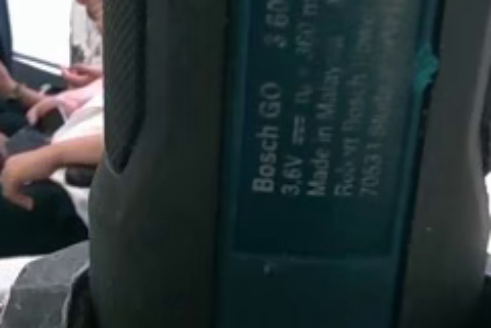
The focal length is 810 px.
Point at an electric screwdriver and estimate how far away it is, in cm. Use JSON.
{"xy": [307, 60], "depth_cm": 5.9}
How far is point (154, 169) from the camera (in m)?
0.064
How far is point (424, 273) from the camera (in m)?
0.066
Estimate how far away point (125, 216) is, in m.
0.068
